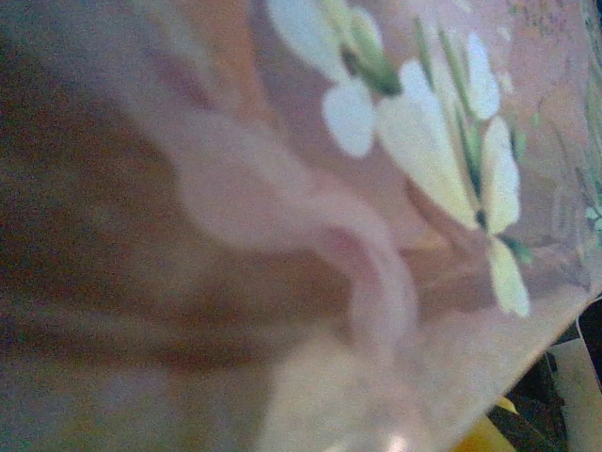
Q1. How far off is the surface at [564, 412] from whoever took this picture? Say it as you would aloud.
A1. thirteen centimetres

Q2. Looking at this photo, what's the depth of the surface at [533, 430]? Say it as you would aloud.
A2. thirteen centimetres

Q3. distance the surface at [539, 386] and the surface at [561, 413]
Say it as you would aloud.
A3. one centimetre

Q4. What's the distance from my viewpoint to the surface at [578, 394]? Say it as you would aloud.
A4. thirteen centimetres

